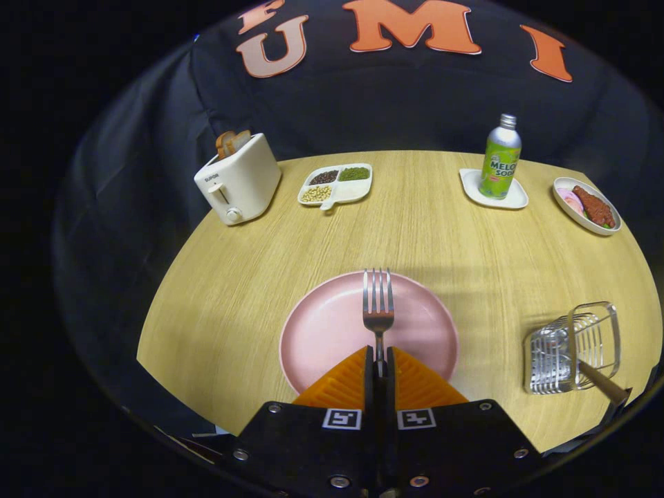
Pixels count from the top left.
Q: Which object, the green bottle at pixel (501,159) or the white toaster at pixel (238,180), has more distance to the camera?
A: white toaster
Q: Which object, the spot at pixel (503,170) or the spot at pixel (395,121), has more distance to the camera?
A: spot at pixel (395,121)
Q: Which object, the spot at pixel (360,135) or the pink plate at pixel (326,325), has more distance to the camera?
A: spot at pixel (360,135)
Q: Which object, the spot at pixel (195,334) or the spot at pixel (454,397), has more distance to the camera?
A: spot at pixel (195,334)
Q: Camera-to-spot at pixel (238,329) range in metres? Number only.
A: 0.299
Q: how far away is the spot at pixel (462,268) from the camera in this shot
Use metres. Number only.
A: 0.272
